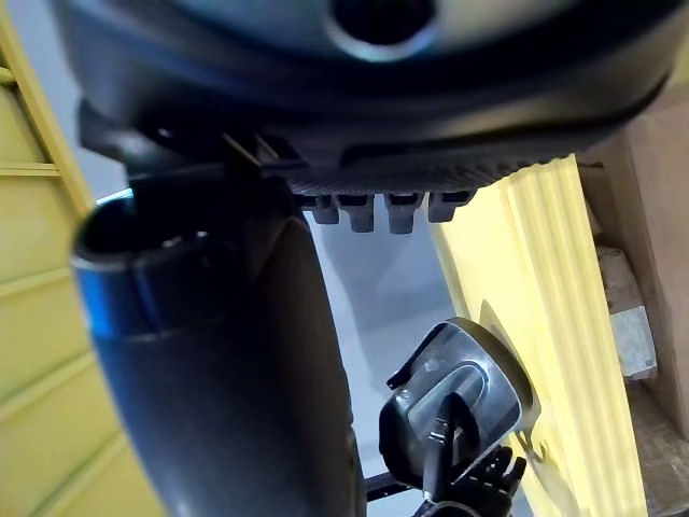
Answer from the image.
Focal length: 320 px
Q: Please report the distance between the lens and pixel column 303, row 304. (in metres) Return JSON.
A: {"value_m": 0.062}
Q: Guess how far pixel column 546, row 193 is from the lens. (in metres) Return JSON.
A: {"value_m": 0.196}
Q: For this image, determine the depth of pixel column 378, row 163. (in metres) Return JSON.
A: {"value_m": 0.068}
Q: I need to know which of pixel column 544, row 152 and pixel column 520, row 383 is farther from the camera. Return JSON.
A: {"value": "pixel column 520, row 383"}
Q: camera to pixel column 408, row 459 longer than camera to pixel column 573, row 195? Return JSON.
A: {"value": true}
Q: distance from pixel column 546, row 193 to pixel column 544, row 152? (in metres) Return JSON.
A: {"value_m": 0.158}
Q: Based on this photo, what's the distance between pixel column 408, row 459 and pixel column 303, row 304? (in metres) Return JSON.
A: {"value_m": 0.375}
